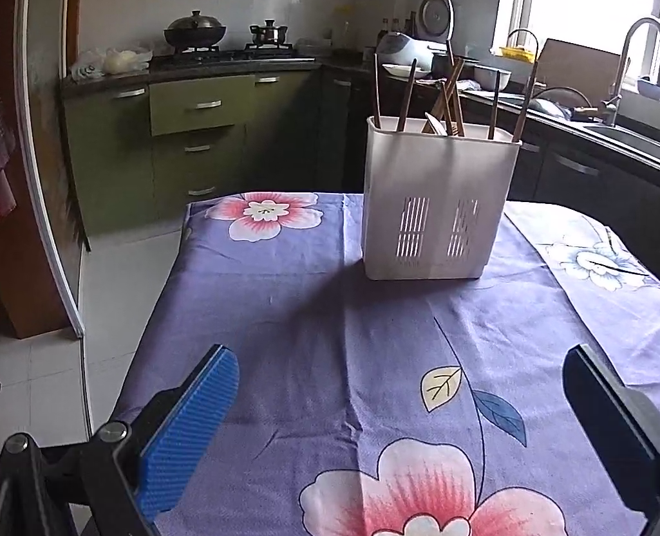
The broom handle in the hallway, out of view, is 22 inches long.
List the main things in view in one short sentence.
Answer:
A flowered tablecloth, a utensil holder with chopsticks, green cabinets, a stove with pots, a sink and two gripper fingers are in view.
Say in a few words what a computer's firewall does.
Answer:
Filters network traffic
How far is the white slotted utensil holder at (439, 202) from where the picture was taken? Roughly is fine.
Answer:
Maybe 358 mm.
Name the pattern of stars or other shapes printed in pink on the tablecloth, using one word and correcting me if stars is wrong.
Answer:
Flowers
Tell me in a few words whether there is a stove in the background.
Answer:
Yes, there is.
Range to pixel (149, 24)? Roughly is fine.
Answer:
About 1704 mm from the camera.
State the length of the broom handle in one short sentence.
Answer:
The broom handle is 22 inches long.
